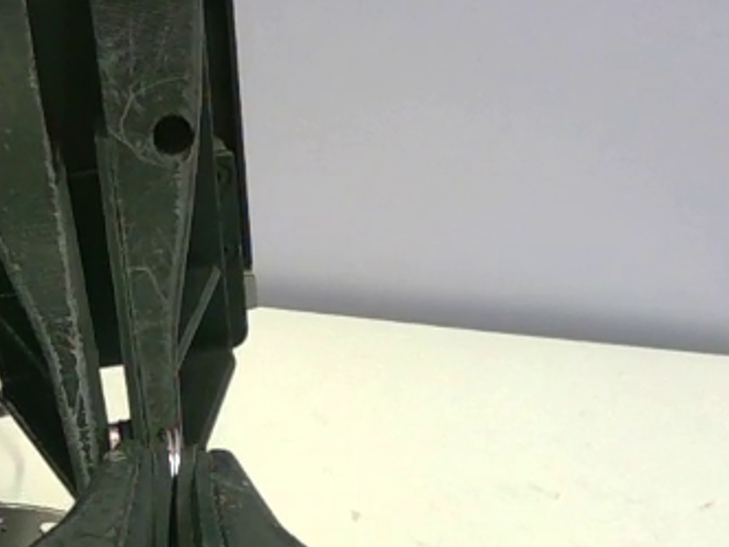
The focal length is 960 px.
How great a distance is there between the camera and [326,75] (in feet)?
2.29

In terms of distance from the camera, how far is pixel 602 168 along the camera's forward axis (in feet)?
2.61

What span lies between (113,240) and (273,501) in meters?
0.44

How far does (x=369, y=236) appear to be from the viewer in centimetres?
78.2

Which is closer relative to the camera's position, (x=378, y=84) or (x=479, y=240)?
(x=378, y=84)

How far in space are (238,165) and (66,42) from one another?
52 mm

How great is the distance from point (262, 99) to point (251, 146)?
0.04 meters

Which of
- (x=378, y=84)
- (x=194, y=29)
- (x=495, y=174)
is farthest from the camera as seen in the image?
(x=495, y=174)

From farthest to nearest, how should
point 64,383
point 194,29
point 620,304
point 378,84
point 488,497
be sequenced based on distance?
point 620,304 → point 378,84 → point 488,497 → point 194,29 → point 64,383

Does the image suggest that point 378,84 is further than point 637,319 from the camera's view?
No

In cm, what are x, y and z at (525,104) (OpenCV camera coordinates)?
(11.5, -12.4, 74.8)

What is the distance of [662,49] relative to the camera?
74.7cm

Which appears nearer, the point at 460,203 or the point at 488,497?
the point at 488,497

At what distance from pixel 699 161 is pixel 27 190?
0.72 metres

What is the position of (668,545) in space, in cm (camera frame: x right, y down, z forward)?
(19.8, 18.2, 66.3)

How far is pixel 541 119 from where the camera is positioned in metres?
0.76

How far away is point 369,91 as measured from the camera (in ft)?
2.34

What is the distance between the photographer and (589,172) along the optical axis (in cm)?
79.3

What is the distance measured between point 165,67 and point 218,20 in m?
0.03

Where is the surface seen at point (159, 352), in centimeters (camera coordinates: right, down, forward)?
(-3.6, 1.4, 16.5)

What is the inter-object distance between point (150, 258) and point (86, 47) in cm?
4.6

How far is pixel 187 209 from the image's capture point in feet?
0.58

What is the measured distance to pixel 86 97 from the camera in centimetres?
18.3
